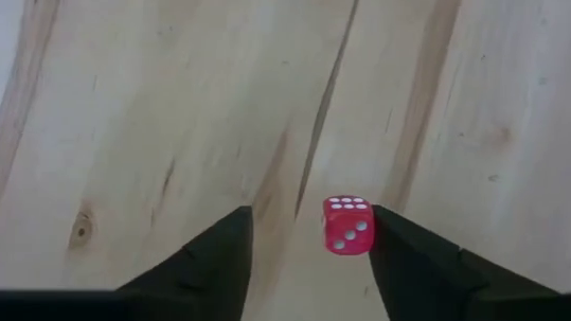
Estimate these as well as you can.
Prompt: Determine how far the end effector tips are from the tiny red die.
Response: 1.5 centimeters

